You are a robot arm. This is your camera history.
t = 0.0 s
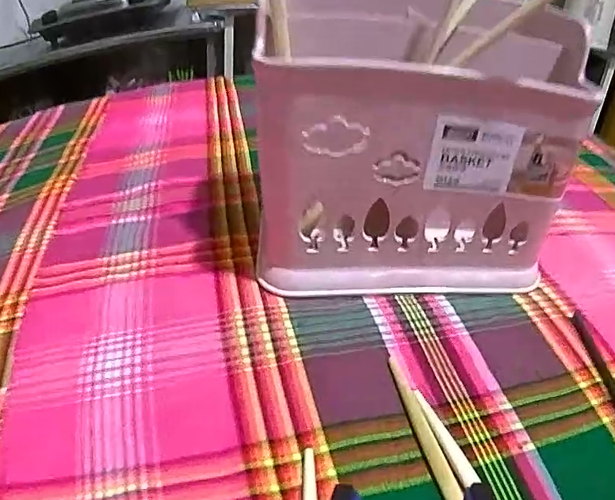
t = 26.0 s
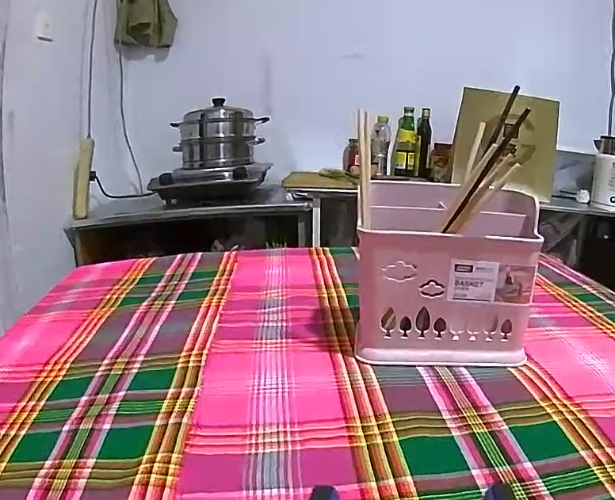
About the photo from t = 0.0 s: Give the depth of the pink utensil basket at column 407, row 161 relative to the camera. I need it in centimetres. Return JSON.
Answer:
{"answer_cm": 19.2}
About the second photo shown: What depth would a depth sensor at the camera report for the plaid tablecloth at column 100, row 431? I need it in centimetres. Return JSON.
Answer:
{"answer_cm": 29.8}
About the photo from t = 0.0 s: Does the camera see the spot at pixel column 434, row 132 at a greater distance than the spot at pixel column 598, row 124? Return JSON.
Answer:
{"answer": false}
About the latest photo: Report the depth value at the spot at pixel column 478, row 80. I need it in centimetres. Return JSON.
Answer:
{"answer_cm": 163.5}
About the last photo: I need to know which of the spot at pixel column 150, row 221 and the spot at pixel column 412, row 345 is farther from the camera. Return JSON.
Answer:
{"answer": "spot at pixel column 150, row 221"}
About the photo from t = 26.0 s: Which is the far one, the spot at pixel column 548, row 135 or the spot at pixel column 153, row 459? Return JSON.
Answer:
{"answer": "spot at pixel column 548, row 135"}
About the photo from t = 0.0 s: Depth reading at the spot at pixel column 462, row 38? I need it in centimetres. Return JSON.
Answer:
{"answer_cm": 20.2}
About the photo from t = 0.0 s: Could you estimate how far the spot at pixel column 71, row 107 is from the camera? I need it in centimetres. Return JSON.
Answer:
{"answer_cm": 48.8}
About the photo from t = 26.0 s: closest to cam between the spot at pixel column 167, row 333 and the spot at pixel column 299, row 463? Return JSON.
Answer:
{"answer": "spot at pixel column 299, row 463"}
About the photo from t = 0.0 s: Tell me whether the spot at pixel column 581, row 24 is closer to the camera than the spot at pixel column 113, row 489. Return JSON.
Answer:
{"answer": false}
